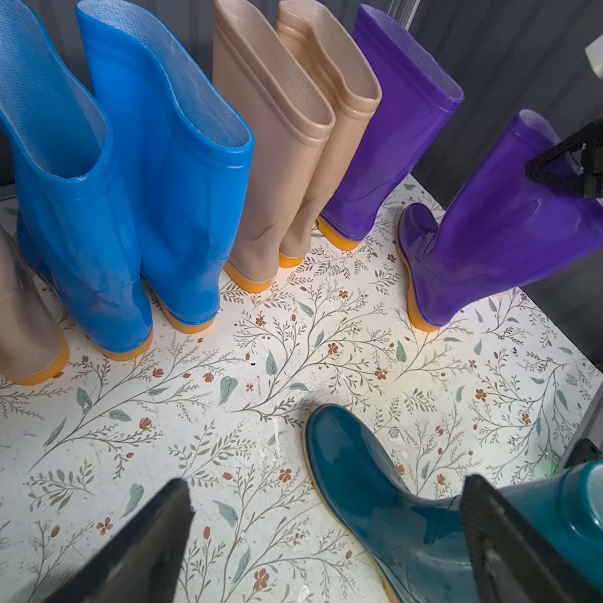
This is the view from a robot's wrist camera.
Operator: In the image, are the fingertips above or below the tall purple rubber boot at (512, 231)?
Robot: below
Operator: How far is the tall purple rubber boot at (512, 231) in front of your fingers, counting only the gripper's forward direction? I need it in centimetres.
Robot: 33.2
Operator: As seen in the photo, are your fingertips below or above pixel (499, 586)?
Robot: above
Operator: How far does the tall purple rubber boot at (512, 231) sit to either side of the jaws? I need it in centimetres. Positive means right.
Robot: 22.6
